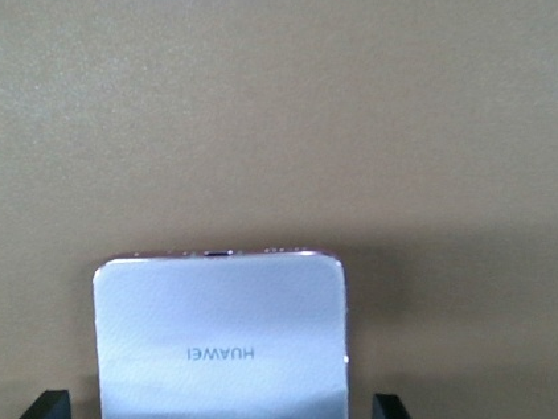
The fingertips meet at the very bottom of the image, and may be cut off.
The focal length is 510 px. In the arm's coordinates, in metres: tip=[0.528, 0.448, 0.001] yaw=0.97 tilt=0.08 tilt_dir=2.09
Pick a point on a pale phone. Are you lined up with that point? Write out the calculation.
Pale phone: pixel (220, 383)
Going straight down, the gripper lands at: (226, 406)
Error right in the image ~ -0.001 m
Error up in the image ~ 0.015 m
Image right, in the arm's axes = (cos(yaw), sin(yaw)) = (cos(0.97), sin(0.97)) = (0.565, 0.825)
Image up, in the arm's axes = (-sin(yaw), cos(yaw)) = (-0.825, 0.565)
Move = error right * image right + error up * image up = -0.001 * (0.565, 0.825) + 0.015 * (-0.825, 0.565) = (-0.013, 0.008) m
Goal = tip + move = (0.528, 0.448) + (-0.013, 0.008) = (0.515, 0.456) m
Length of the move = sqrt((-0.013)**2 + 0.008**2) = 0.015 m
Lined up (within 0.02 m)? 0.015 < 0.02, so yes
